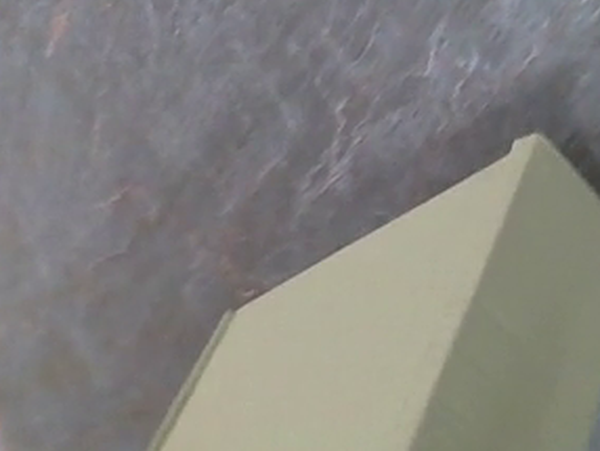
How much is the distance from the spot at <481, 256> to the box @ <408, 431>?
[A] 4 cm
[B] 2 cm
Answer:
A
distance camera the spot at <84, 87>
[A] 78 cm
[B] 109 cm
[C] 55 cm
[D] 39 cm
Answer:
D
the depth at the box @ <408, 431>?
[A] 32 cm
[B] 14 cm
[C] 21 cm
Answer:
B
